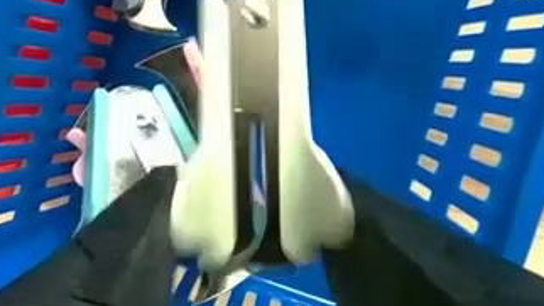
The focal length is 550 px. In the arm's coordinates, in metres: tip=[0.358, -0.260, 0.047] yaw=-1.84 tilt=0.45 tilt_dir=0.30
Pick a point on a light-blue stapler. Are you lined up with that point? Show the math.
Light-blue stapler: pixel (132, 134)
Going straight down, the gripper lands at: (254, 186)
Error right in the image ≈ -0.032 m
Error up in the image ≈ 0.009 m
Image right, in the arm's axes = (cos(yaw), sin(yaw)) = (cos(-1.84), sin(-1.84)) = (-0.266, -0.964)
Image up, in the arm's axes = (-sin(yaw), cos(yaw)) = (0.964, -0.266)
Move = error right × image right + error up × image up = -0.032 × (-0.266, -0.964) + 0.009 × (0.964, -0.266) = (0.017, 0.028) m
Target = tip + move = (0.358, -0.260) + (0.017, 0.028) = (0.375, -0.232) m
Distance to move = √(0.017² + 0.028²) = 0.033 m
Lined up (within 0.02 m)? 0.033 ≥ 0.02, so no
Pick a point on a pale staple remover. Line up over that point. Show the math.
Pale staple remover: pixel (244, 119)
Going straight down, the gripper lands at: (254, 186)
Error right in the image ≈ -0.001 m
Error up in the image ≈ 0.013 m
Image right, in the arm's axes = (cos(yaw), sin(yaw)) = (cos(-1.84), sin(-1.84)) = (-0.266, -0.964)
Image up, in the arm's axes = (-sin(yaw), cos(yaw)) = (0.964, -0.266)
Move = error right × image right + error up × image up = -0.001 × (-0.266, -0.964) + 0.013 × (0.964, -0.266) = (0.013, -0.002) m
Target = tip + move = (0.358, -0.260) + (0.013, -0.002) = (0.371, -0.262) m
Distance to move = √(0.013² + (-0.002)²) = 0.013 m
Already lined up (within 0.02 m)? 0.013 < 0.02, so yes
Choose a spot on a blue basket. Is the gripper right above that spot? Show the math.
Blue basket: pixel (495, 43)
Going straight down, the gripper lands at: (254, 186)
Error right in the image ≈ 0.050 m
Error up in the image ≈ 0.030 m
Image right, in the arm's axes = (cos(yaw), sin(yaw)) = (cos(-1.84), sin(-1.84)) = (-0.266, -0.964)
Image up, in the arm's axes = (-sin(yaw), cos(yaw)) = (0.964, -0.266)
Move = error right × image right + error up × image up = 0.050 × (-0.266, -0.964) + 0.030 × (0.964, -0.266) = (0.016, -0.056) m
Target = tip + move = (0.358, -0.260) + (0.016, -0.056) = (0.374, -0.316) m
Distance to move = √(0.016² + (-0.056)²) = 0.058 m
Lined up (within 0.02 m)? 0.058 ≥ 0.02, so no
